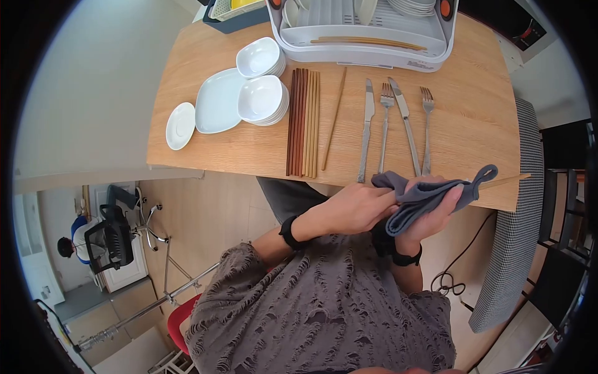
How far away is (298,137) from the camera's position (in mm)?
394

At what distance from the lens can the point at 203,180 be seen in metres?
1.44

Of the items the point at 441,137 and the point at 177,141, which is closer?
the point at 441,137

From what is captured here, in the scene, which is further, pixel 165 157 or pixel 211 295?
pixel 165 157

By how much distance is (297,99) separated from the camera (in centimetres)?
39.4

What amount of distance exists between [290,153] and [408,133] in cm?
25.0

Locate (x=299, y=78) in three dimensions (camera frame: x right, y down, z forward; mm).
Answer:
(-1, -251, 392)

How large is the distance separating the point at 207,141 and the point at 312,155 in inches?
11.47

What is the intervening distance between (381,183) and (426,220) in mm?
103

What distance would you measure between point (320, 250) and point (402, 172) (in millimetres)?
237

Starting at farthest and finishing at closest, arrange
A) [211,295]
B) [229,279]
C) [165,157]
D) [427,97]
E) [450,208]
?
[165,157], [427,97], [229,279], [211,295], [450,208]

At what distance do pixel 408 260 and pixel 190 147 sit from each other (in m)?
0.60

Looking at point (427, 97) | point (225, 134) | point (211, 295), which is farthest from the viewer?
point (225, 134)

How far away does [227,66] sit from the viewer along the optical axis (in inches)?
18.21

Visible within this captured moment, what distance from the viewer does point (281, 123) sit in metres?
0.41

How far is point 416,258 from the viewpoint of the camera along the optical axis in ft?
0.92

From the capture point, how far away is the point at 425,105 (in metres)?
0.31

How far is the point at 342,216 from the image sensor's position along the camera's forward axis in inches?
10.91

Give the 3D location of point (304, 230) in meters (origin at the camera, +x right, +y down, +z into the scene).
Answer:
(0.009, 0.072, 0.313)

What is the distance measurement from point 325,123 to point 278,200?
36.1 centimetres

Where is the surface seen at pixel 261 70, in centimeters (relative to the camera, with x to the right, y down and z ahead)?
(-8.0, -24.4, 34.4)

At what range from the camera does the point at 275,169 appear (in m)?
0.41

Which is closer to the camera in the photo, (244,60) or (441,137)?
(441,137)
